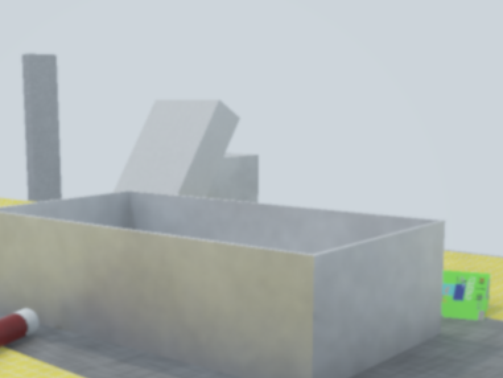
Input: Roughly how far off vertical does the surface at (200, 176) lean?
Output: approx. 0°
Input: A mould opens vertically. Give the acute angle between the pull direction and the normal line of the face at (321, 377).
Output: approx. 90°
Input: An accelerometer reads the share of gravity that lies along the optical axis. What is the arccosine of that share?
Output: approx. 84°
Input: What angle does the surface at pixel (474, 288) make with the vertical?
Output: approx. 65°
